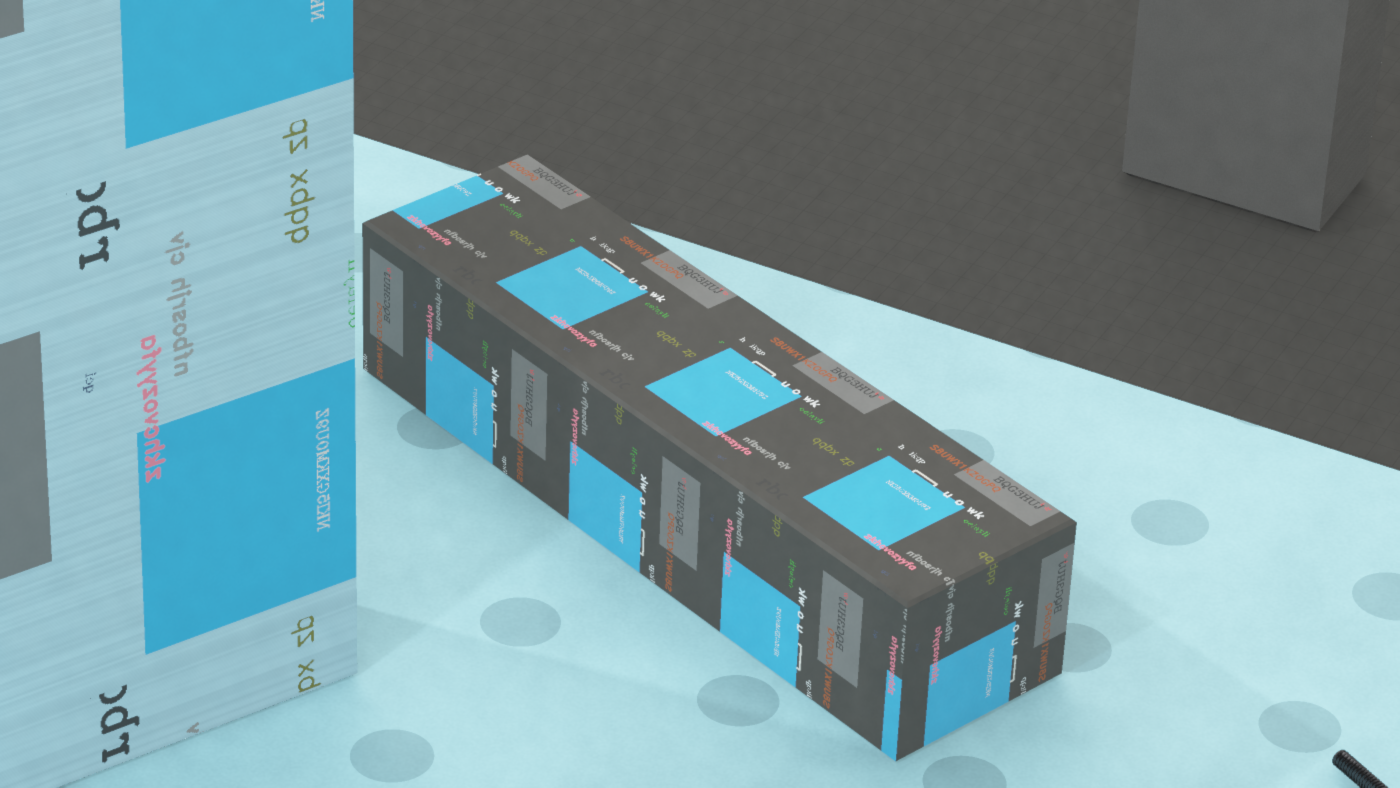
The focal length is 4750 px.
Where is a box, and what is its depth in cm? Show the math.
Pixel: (719, 454)
Endpoints: (627, 563), (796, 334)
Size in pixels = √((796 - 627)² + (563 - 334)²) = 285 px
Actual size ≈ 6.1 cm
Depth = focal length × actual size / size in pixels = 4750 × 6.1 / 285 = 101.7 cm
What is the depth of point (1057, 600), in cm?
97.2
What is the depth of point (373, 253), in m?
1.05
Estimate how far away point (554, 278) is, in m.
1.03
